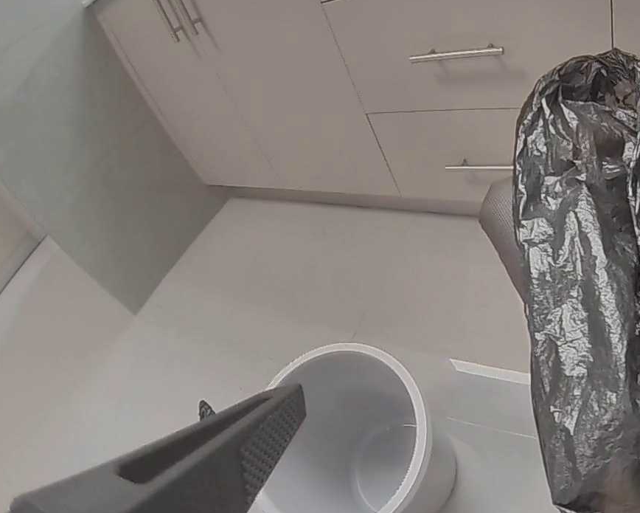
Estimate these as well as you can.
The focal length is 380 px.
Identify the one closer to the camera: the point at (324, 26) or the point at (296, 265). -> the point at (324, 26)
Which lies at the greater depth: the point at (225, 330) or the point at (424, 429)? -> the point at (225, 330)
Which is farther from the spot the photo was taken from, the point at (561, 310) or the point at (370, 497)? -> the point at (370, 497)
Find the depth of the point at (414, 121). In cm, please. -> roughly 65.5 cm
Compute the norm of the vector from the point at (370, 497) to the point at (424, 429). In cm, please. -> roughly 29.4 cm
